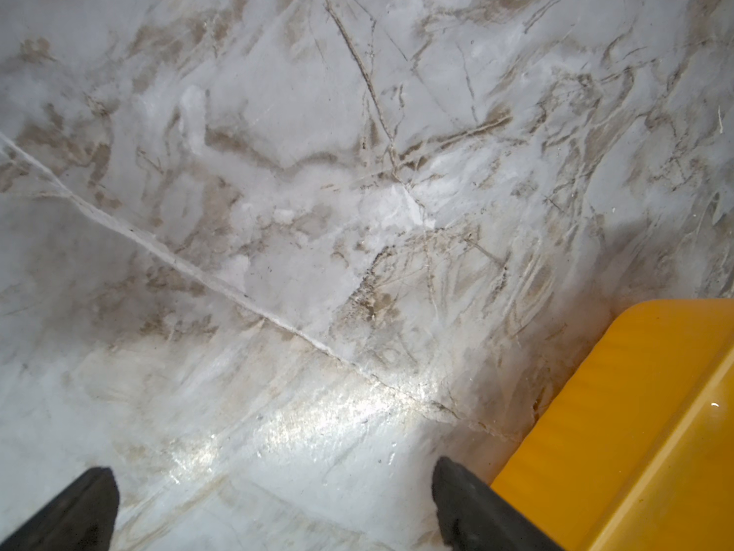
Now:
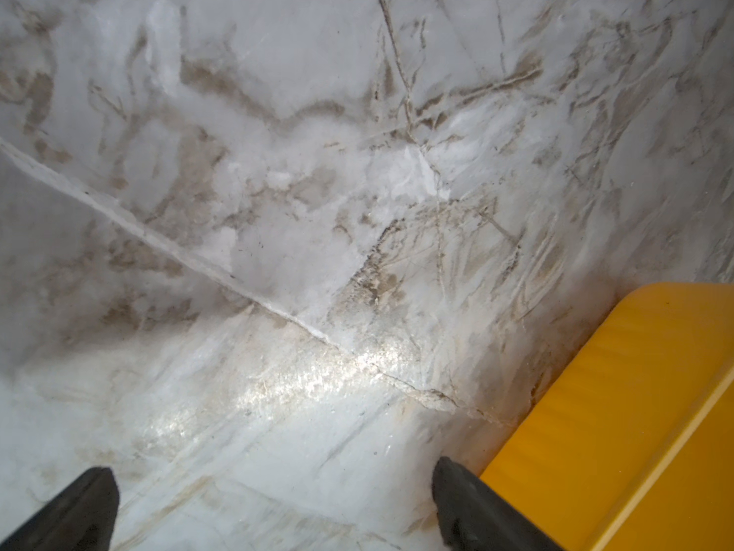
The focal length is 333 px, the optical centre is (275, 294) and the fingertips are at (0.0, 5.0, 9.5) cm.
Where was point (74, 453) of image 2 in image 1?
[112, 447]
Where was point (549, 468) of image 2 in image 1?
[551, 479]
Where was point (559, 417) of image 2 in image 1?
[559, 429]
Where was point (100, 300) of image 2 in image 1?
[138, 315]
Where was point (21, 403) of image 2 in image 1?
[72, 401]
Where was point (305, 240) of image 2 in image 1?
[307, 265]
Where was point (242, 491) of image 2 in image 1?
[255, 491]
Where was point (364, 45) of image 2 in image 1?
[351, 108]
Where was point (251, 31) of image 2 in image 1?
[260, 103]
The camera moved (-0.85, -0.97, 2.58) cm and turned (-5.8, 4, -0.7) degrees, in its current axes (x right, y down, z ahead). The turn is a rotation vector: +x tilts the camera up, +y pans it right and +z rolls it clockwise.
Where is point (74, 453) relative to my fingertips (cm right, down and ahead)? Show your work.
Same point in image 1: (112, 447)
Lens distortion: small
With the camera's turn undone = (112, 447) rotated by (5.8, -4, 0.7) degrees = (88, 411)
Parallax in y = 411 - 453 = -42 px
Pixels from centre = 411 - 294 = 117 px
Depth = (focal length * move down - pixels from centre * move ahead) / parallax = (333 * (-0.97) - 117 * 2.58) / (-42) = (-323.01 - 301.86) / (-42) = -624.87 / (-42) = 14.9 cm
Right of the camera: about -9.0 cm
Down from the camera: about 6.7 cm
From the fingertips = (right, down, depth) - fingertips = (-9.0, 6.7, 14.9) - (0.0, 5.0, 9.5) = (-9.0, 1.7, 5.4) cm
Would the fingertips close on that exact spot? no
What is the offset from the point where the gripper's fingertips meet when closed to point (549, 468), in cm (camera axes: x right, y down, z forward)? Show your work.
Same point in image 1: (551, 479)
Lens distortion: small
With the camera's turn undone = (551, 479) rotated by (5.8, -4, 0.7) degrees = (500, 432)
Parallax in x = 500 - 549 = -49 px
Pixels from centre = 500 - 275 = 225 px
Depth = (focal length * move right - pixels from centre * move ahead) / parallax = (333 * (-0.85) - 225 * 2.58) / (-49) = (-283.05 - 580.5) / (-49) = -863.55 / (-49) = 17.6 cm
Right of the camera: about 14.5 cm
Down from the camera: about 8.6 cm
From the fingertips = (right, down, depth) - fingertips = (14.5, 8.6, 17.6) - (0.0, 5.0, 9.5) = (14.5, 3.6, 8.1) cm
Would the fingertips close on that exact spot? no
